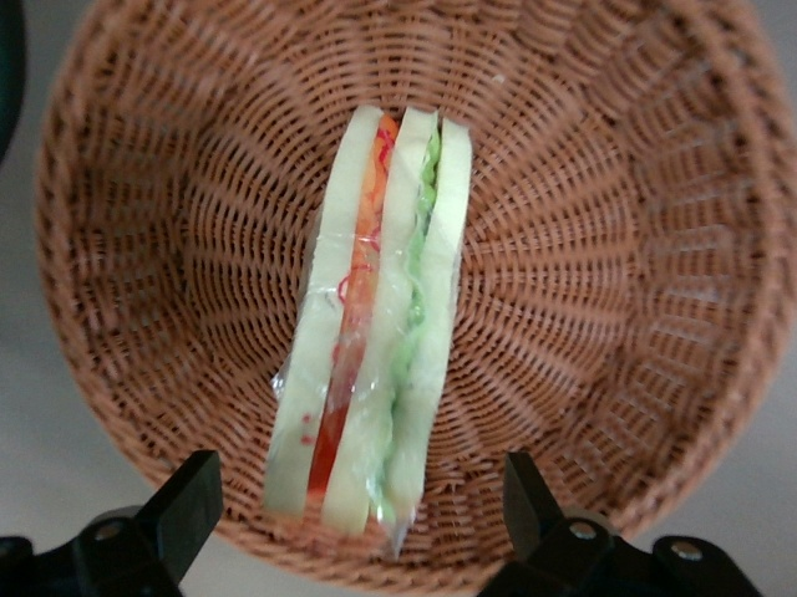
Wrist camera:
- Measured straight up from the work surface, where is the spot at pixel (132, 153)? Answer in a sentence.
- It's 4 centimeters up.
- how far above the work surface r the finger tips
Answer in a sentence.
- I'd estimate 10 centimeters.
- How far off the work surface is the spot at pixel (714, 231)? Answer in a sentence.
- It's 4 centimeters up.
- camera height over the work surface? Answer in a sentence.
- The camera is at 24 centimeters.
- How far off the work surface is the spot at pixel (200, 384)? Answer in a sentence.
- It's 2 centimeters up.
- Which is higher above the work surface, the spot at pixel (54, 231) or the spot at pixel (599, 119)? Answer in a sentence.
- It's the spot at pixel (54, 231).
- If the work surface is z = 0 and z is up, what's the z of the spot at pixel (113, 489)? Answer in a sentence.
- It's 0 centimeters up.
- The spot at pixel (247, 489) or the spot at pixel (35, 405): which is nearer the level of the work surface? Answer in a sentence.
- It's the spot at pixel (35, 405).
